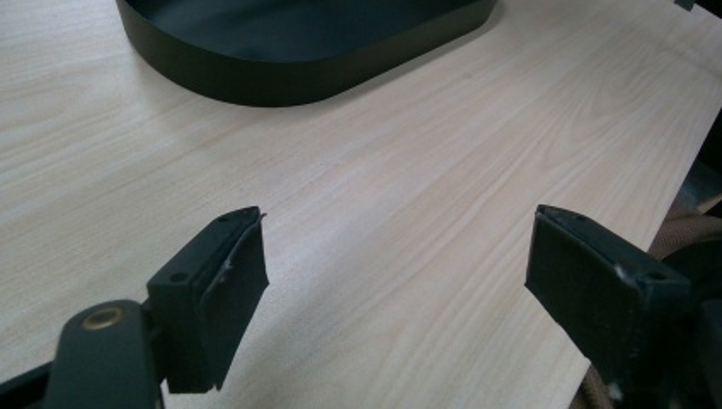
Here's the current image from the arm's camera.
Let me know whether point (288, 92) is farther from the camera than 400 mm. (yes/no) No
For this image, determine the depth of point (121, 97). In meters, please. Somewhere near 0.177 m.
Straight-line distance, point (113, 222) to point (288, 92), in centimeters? Best guess: 10.0 cm.
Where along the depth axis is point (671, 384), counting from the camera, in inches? Roughly 2.5 in.
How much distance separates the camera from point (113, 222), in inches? 5.7 in or so.
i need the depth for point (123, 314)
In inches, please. I'd estimate 2.4 in.
